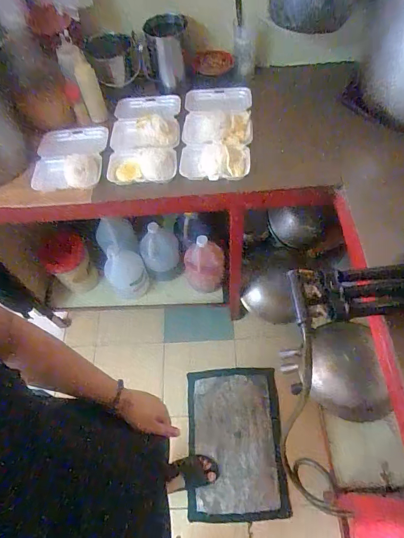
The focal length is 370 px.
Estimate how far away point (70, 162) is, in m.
0.962
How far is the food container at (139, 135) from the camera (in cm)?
99.5
